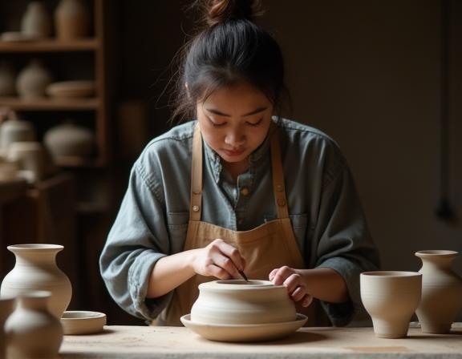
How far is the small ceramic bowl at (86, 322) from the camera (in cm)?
280.6
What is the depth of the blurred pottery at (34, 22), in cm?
834.8
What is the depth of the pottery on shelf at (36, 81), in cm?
842.6
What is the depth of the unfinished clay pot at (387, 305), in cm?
264.7
